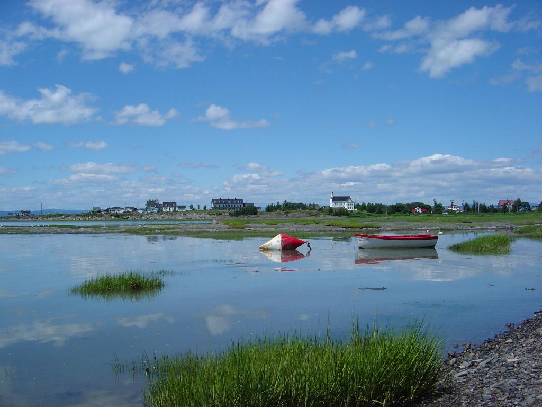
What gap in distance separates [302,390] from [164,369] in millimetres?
3425

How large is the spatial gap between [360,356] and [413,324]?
19.3 ft

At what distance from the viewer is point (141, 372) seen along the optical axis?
924 cm

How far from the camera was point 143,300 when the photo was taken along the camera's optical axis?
1633 centimetres

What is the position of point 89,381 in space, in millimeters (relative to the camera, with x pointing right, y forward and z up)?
(-3589, 9000, -3516)

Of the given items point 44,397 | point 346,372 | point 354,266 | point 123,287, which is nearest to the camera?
point 346,372

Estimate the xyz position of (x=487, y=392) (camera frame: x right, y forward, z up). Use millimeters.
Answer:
(3300, 6922, -2873)

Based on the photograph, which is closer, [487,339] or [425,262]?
[487,339]

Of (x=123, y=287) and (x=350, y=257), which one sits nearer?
(x=123, y=287)

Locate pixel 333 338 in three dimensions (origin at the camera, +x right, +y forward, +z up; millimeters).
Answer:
(1483, 10750, -3198)

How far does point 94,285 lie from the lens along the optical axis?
1812 cm

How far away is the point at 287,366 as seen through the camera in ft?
23.5

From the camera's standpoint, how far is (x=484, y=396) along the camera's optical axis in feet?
22.4

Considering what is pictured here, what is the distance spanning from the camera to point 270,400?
21.7 feet

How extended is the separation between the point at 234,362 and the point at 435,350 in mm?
3643

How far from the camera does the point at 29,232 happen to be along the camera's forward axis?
63.1m

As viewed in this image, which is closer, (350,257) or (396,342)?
(396,342)

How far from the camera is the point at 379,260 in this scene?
92.1 feet

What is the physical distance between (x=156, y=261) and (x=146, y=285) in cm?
992

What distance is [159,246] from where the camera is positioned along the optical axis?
39594mm

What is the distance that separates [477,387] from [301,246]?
105ft

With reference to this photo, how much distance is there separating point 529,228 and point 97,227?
209 ft

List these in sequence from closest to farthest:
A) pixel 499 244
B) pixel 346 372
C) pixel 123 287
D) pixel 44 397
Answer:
pixel 346 372
pixel 44 397
pixel 123 287
pixel 499 244
